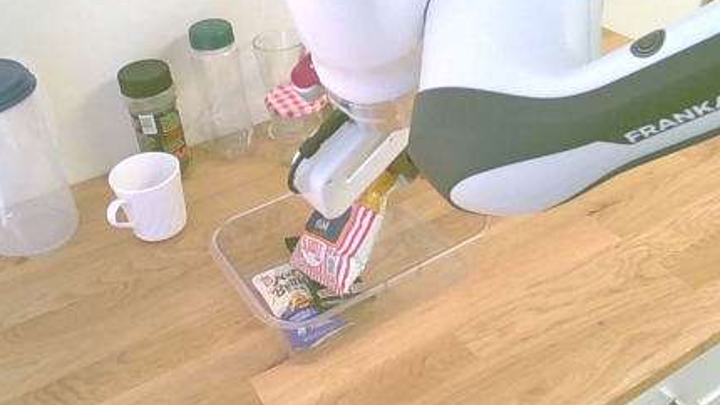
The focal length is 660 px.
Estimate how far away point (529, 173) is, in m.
0.312
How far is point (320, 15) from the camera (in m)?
0.351
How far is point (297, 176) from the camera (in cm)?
47.4
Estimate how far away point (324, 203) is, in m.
0.501
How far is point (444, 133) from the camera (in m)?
0.319
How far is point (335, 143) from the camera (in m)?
0.481
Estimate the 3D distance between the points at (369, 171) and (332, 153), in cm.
5.5
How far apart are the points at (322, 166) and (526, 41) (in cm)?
19.9
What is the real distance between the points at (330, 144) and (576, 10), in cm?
20.4
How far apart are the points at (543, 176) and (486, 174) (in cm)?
2.6
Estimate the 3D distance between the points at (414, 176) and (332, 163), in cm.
17.1
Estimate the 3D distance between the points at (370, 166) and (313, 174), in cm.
6.0
